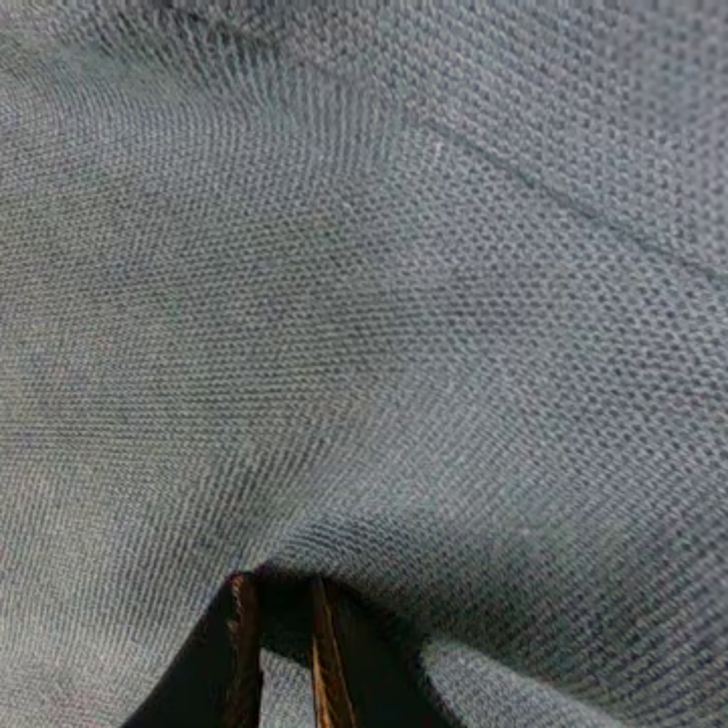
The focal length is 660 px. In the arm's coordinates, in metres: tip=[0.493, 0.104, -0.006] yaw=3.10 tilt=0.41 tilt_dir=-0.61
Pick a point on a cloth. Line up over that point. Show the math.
Cloth: pixel (423, 300)
Spot straight below the gripper: (298, 602)
Offset right in the picture ~ 0.015 m
Offset up in the picture ~ 0.045 m
Picture right, in the arm's axes = (cos(yaw), sin(yaw)) = (cos(3.10), sin(3.10)) = (-0.999, 0.042)
Picture up, in the arm's axes = (-sin(yaw), cos(yaw)) = (-0.042, -0.999)
Move = offset right * picture right + offset up * picture up = 0.015 * (-0.999, 0.042) + 0.045 * (-0.042, -0.999) = (-0.017, -0.044) m
New position = tip + move = (0.493, 0.104) + (-0.017, -0.044) = (0.476, 0.060) m
Length of the move = sqrt((-0.017)**2 + (-0.044)**2) = 0.047 m
Lined up already (within 0.02 m)? 0.047 >= 0.02, so no
